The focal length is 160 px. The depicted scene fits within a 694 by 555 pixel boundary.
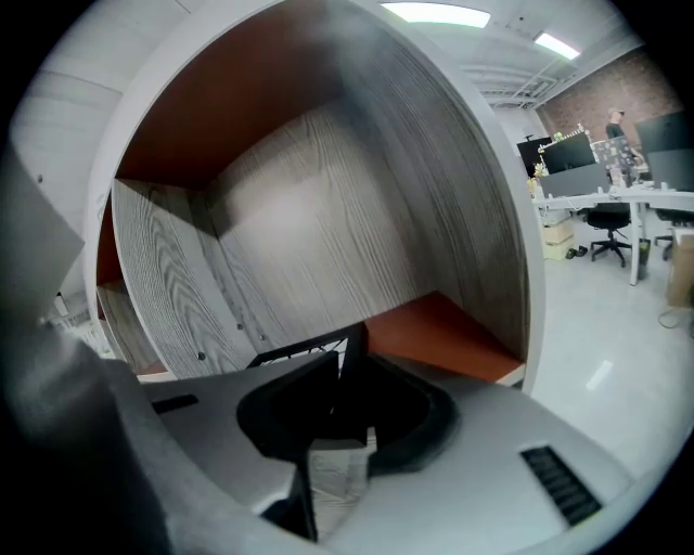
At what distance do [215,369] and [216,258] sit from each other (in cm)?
13.9

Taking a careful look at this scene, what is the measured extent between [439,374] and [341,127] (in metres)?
0.24

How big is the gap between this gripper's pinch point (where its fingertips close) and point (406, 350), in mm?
49

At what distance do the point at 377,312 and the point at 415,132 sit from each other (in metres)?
0.17

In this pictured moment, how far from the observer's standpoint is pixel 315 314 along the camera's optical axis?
197 mm

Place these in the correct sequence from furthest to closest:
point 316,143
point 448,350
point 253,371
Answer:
1. point 316,143
2. point 448,350
3. point 253,371

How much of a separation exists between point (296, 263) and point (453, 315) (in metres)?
0.17

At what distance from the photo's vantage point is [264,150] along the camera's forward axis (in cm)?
16.2

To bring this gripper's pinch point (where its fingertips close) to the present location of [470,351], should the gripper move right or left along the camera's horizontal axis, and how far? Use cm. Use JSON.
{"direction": "right", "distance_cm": 8.1}

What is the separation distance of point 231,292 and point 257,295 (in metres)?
0.04

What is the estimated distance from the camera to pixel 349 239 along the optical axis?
0.17 meters

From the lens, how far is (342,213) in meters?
0.17

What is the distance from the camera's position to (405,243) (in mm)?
170

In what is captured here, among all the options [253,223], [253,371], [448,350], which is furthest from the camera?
[253,223]

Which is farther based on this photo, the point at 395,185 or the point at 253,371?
the point at 395,185

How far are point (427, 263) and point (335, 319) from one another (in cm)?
12.6

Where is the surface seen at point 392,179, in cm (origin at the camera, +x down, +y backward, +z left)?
(-10.2, -15.7, -4.4)

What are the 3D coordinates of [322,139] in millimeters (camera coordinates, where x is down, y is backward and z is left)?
(-156, -155, 32)

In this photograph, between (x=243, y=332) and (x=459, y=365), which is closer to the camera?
(x=459, y=365)

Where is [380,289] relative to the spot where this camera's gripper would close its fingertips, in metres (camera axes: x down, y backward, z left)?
(-0.036, -0.076, -0.040)

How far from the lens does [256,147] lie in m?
0.16

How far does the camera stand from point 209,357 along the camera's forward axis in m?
0.12

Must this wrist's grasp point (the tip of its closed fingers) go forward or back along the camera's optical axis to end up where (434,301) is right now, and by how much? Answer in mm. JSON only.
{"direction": "forward", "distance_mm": 49}

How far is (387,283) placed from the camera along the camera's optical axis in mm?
180

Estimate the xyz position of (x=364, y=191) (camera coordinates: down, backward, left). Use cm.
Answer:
(-8.9, -16.3, -1.5)

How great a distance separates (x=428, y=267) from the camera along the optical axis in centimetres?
17.1
